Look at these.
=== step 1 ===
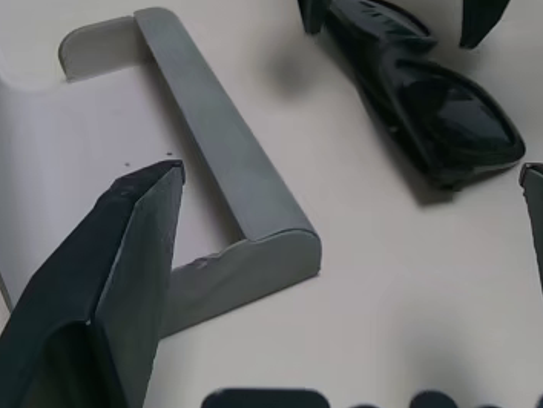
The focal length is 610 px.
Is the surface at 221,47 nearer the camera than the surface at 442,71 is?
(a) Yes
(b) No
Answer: (b) No
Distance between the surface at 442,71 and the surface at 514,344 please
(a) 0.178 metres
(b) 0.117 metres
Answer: (b) 0.117 metres
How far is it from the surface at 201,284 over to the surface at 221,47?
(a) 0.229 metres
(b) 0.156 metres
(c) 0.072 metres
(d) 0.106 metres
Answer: (b) 0.156 metres
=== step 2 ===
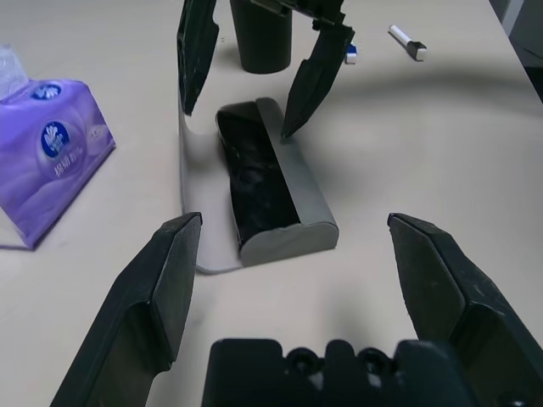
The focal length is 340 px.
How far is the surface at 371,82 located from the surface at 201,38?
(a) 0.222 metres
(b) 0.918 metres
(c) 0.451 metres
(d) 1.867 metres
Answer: (a) 0.222 metres
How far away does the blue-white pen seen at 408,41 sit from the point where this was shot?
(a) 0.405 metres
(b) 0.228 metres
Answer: (a) 0.405 metres
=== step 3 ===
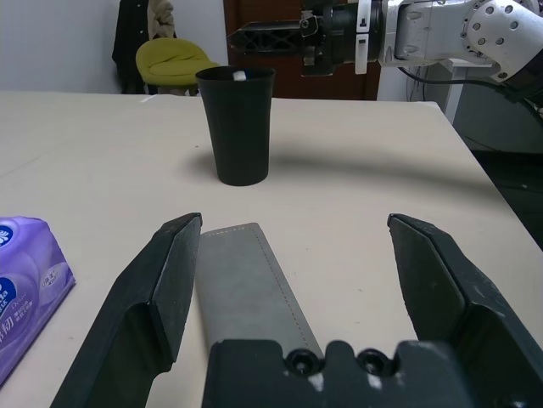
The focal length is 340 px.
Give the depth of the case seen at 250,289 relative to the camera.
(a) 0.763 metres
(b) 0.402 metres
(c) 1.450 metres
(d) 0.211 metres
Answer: (d) 0.211 metres
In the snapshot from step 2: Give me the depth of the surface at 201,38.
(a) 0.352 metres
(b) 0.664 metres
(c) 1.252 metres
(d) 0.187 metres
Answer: (d) 0.187 metres
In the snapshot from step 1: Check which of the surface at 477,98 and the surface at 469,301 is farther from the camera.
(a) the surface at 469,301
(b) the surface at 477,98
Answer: (b) the surface at 477,98
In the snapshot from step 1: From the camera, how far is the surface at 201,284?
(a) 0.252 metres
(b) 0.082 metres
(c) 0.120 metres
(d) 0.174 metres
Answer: (d) 0.174 metres
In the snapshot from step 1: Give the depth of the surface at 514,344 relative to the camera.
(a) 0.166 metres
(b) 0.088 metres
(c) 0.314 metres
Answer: (a) 0.166 metres
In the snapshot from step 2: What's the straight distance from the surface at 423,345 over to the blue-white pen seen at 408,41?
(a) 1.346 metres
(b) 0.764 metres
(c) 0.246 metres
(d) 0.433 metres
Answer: (d) 0.433 metres
